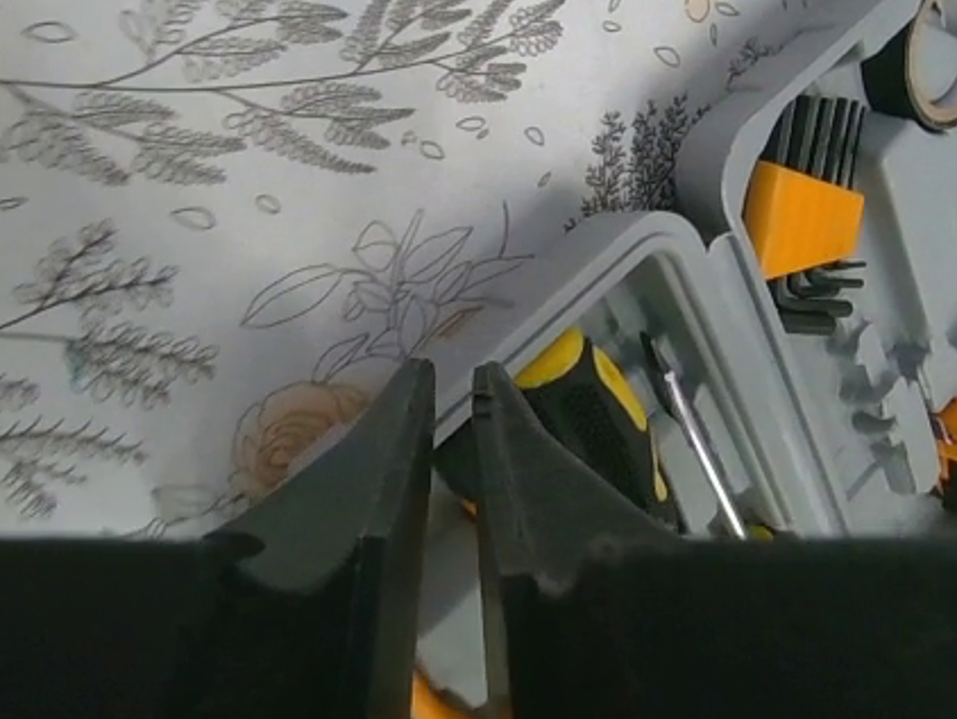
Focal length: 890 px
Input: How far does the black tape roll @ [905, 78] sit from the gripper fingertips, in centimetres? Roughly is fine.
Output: 15 cm
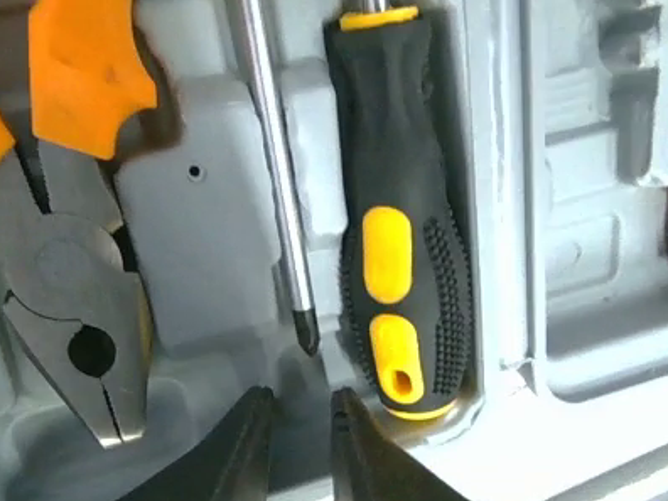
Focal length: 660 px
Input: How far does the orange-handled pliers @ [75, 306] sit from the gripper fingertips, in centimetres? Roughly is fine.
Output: 5 cm
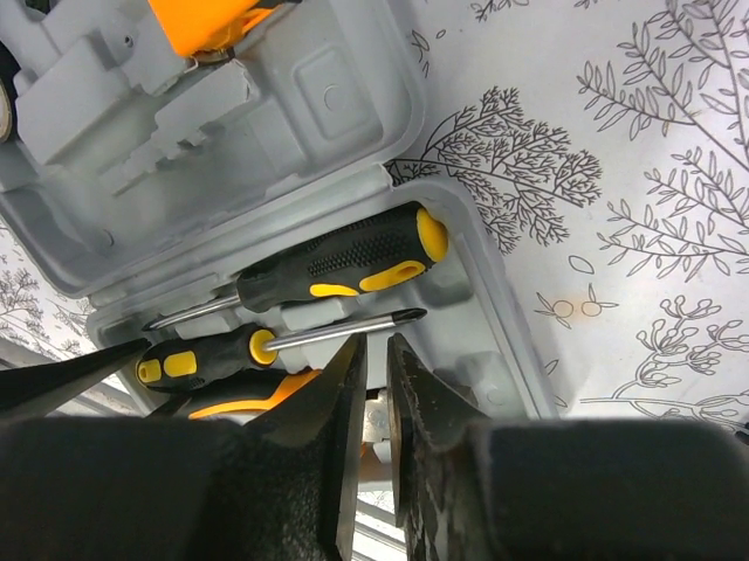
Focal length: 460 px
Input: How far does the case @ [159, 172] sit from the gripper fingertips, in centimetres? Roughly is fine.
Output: 12 cm
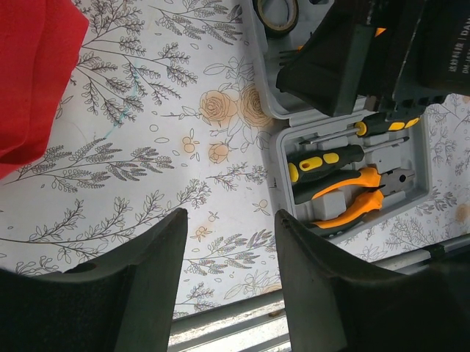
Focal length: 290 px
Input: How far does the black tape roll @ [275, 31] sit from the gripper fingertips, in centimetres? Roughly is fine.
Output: 17 cm
